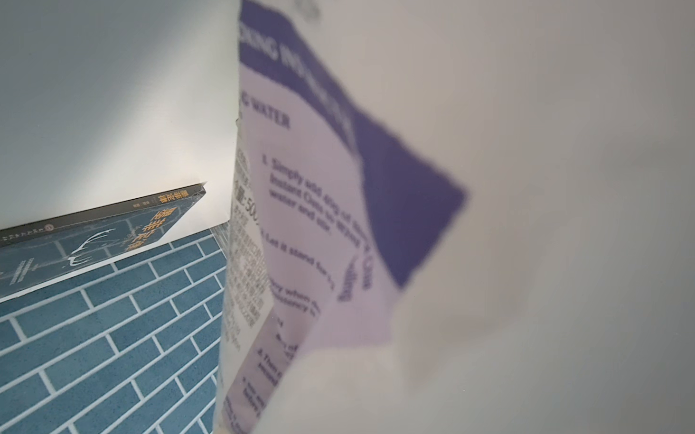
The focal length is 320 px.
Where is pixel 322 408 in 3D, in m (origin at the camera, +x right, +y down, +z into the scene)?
(-0.005, 0.035, 0.063)

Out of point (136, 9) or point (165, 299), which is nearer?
point (136, 9)

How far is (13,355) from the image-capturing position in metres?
0.401

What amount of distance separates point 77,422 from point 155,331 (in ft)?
0.533

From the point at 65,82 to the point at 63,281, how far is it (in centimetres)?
48.7

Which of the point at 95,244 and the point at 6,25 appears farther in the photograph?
the point at 95,244

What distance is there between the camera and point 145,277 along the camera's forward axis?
59.3cm

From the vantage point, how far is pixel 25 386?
40.0cm

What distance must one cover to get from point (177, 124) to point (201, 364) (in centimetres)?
52.1

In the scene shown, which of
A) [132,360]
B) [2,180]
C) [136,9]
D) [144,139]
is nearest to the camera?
[136,9]

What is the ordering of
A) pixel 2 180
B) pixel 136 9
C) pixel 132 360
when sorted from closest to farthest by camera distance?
1. pixel 136 9
2. pixel 2 180
3. pixel 132 360

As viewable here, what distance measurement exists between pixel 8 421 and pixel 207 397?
0.288 metres

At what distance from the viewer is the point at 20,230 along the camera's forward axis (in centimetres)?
24.3

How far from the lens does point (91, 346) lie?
18.80 inches

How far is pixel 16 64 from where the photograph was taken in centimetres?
13.0

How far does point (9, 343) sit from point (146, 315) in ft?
0.612

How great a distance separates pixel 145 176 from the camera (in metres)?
0.302

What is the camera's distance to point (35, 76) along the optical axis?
0.459 feet

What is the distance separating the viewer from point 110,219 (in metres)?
0.307

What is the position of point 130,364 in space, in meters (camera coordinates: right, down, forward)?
(-0.368, 0.233, 0.511)

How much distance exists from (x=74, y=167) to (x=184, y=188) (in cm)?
16.4

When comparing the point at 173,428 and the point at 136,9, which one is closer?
the point at 136,9

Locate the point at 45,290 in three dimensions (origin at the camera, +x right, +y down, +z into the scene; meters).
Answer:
(-0.472, 0.107, 0.461)
